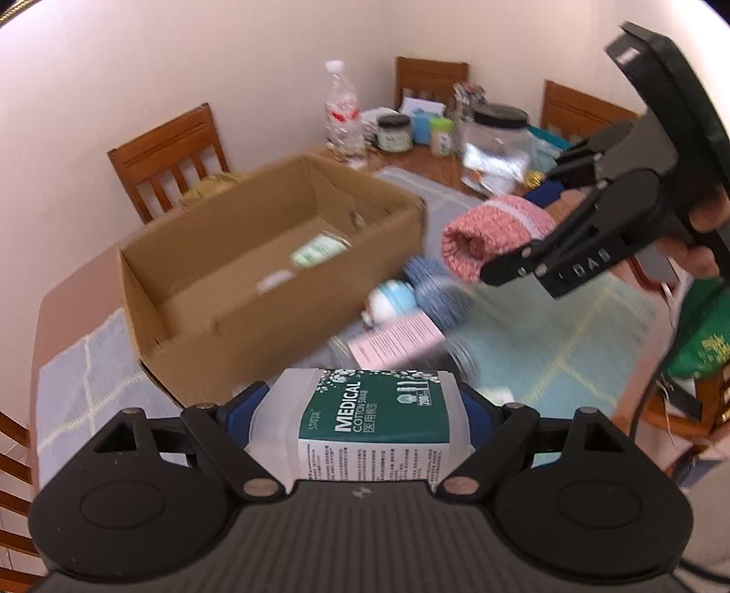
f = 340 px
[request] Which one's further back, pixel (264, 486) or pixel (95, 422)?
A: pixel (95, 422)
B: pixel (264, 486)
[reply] A: pixel (95, 422)
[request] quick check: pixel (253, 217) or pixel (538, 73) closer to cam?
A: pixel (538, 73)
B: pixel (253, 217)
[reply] B: pixel (253, 217)
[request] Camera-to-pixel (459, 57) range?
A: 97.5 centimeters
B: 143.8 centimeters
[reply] A: 97.5 centimeters
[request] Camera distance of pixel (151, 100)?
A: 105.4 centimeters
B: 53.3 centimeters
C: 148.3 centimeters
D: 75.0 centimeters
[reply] D: 75.0 centimeters
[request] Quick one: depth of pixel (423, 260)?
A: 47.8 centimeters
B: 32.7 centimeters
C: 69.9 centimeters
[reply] B: 32.7 centimeters
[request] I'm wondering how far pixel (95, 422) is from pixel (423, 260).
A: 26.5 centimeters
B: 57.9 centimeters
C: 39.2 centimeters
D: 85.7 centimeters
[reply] C: 39.2 centimeters
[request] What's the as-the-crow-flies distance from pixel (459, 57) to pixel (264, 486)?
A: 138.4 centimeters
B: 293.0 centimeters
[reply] A: 138.4 centimeters
